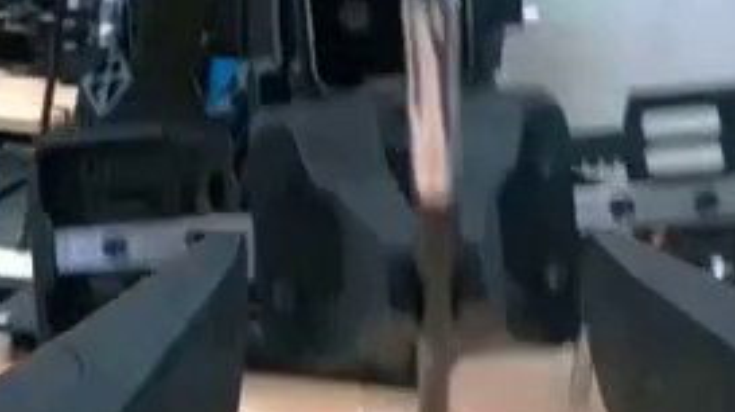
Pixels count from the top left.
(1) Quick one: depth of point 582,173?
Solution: 212 mm, roughly.
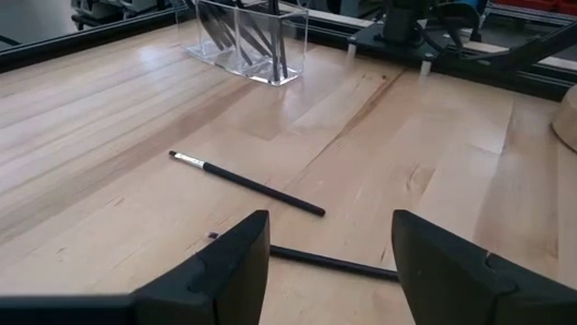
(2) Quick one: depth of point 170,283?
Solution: 64 mm, roughly.
